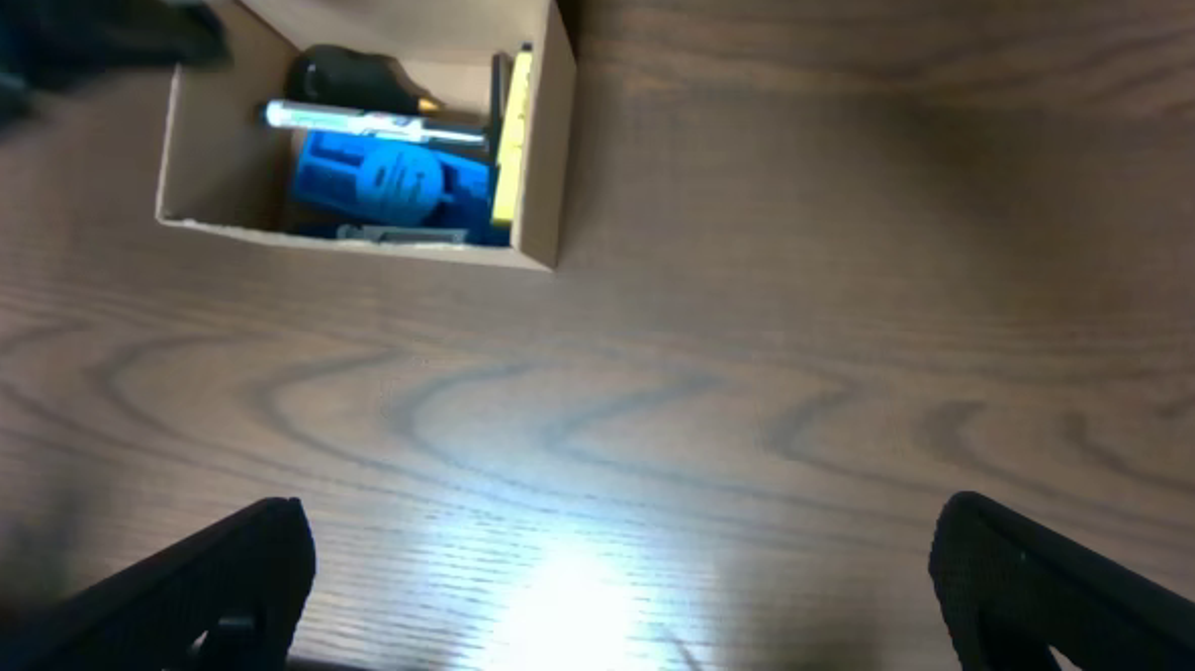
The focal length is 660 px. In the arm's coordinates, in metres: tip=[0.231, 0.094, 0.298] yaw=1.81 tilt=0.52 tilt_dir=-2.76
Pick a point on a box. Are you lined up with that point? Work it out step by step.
Box: at (435, 5)
Going straight down, the gripper lands at: (660, 407)
Gap right in the image ~ -0.120 m
Gap up in the image ~ 0.218 m
Image right, in the arm's axes = (cos(yaw), sin(yaw)) = (cos(1.81), sin(1.81)) = (-0.237, 0.972)
Image up, in the arm's axes = (-sin(yaw), cos(yaw)) = (-0.972, -0.237)
Move = gap right * image right + gap up * image up = -0.120 * (-0.237, 0.972) + 0.218 * (-0.972, -0.237) = (-0.183, -0.168) m
Goal = tip + move = (0.231, 0.094) + (-0.183, -0.168) = (0.048, -0.074) m
Length of the move = sqrt((-0.183)**2 + (-0.168)**2) = 0.248 m
Lined up (within 0.02 m)? 0.248 >= 0.02, so no
